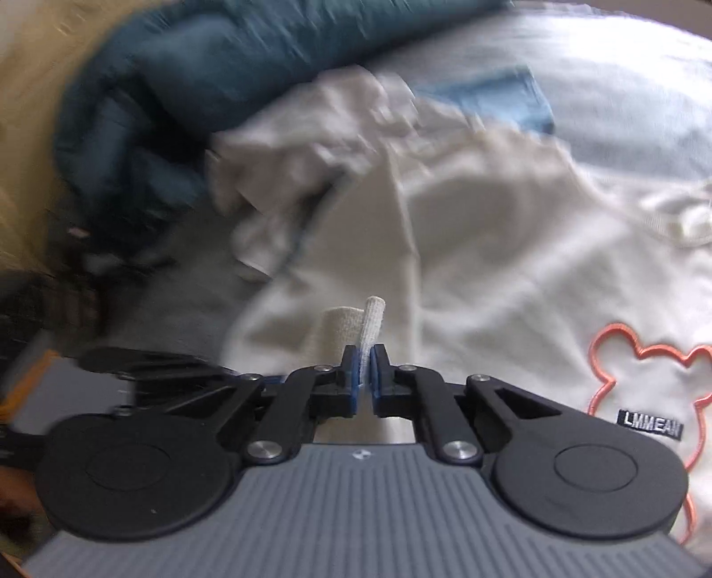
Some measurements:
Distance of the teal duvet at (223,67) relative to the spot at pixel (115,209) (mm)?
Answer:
~327 mm.
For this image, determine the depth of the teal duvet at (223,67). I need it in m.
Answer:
~0.478 m.
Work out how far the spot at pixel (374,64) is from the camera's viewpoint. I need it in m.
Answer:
~0.625 m.
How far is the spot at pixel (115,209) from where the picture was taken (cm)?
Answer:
~45.9 cm.
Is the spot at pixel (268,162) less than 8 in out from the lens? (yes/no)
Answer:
No.
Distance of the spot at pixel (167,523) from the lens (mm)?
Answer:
~37 mm.
